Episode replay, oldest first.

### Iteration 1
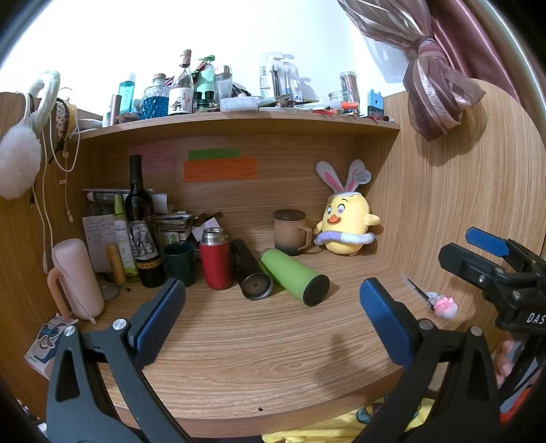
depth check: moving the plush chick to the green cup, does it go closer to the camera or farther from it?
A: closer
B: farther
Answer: A
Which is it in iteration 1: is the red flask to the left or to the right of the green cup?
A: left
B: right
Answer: A

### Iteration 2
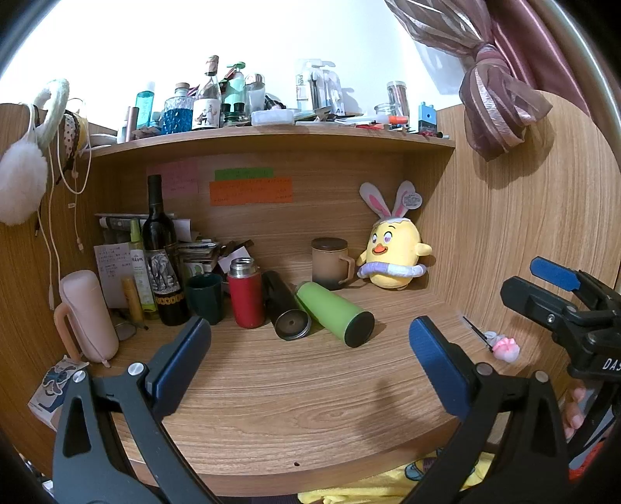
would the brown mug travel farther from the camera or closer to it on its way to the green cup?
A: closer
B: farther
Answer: A
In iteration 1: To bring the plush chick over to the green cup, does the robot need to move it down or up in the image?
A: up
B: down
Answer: B
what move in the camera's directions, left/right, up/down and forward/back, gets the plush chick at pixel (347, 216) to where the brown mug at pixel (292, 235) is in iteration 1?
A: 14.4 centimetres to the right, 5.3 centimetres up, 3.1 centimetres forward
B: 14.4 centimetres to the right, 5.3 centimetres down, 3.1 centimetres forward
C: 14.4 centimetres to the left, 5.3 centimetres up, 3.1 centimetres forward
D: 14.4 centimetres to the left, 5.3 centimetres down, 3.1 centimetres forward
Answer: D
